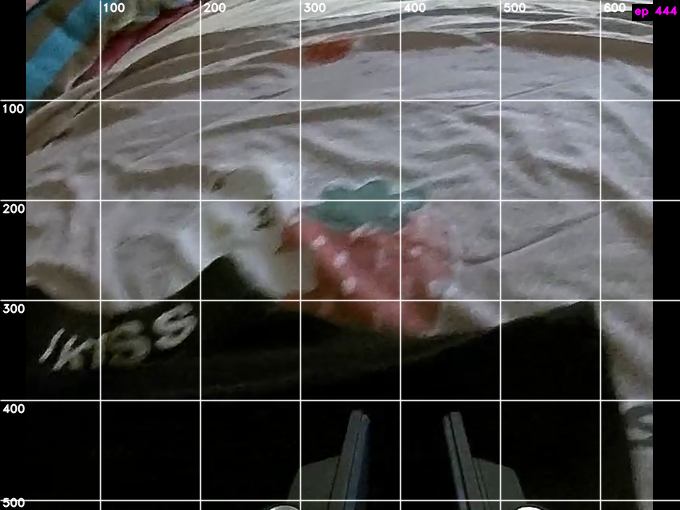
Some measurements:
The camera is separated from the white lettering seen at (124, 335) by 0.19 m.
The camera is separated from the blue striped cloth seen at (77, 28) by 0.58 m.
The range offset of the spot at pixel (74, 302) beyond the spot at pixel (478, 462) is 0.15 m.
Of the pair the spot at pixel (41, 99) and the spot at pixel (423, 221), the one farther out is the spot at pixel (41, 99).
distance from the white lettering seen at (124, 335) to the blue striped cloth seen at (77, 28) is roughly 0.63 m
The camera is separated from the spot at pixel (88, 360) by 0.19 m.
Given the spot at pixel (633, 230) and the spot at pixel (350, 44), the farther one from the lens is the spot at pixel (350, 44).
